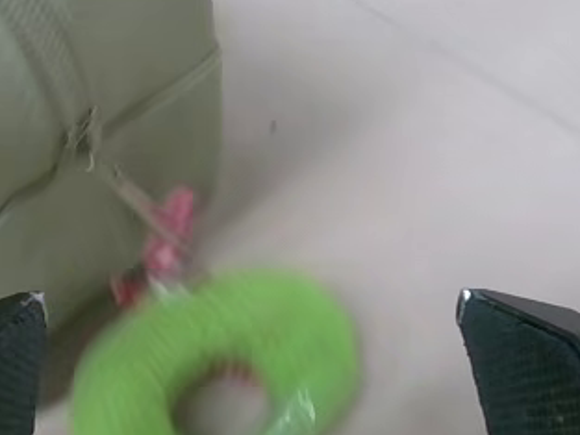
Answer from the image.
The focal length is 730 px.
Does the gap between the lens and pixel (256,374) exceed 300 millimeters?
no
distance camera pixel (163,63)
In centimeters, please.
16.5 centimeters
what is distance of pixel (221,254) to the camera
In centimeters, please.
21.6 centimeters
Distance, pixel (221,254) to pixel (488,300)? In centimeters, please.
12.4 centimeters
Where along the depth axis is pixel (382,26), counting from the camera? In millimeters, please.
286 millimeters
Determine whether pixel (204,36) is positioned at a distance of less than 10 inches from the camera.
yes
